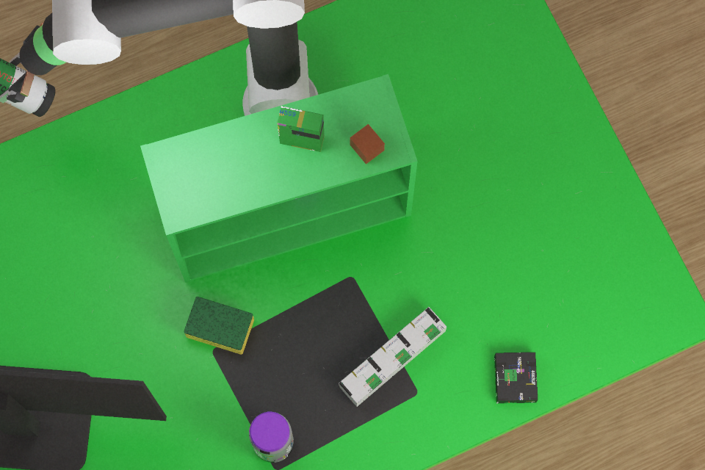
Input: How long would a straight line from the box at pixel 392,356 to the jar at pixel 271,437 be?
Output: roughly 0.26 meters
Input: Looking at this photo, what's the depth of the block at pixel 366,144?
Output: The camera is 2.56 meters from the block at pixel 366,144.
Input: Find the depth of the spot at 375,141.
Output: I'd say 2.57 meters.
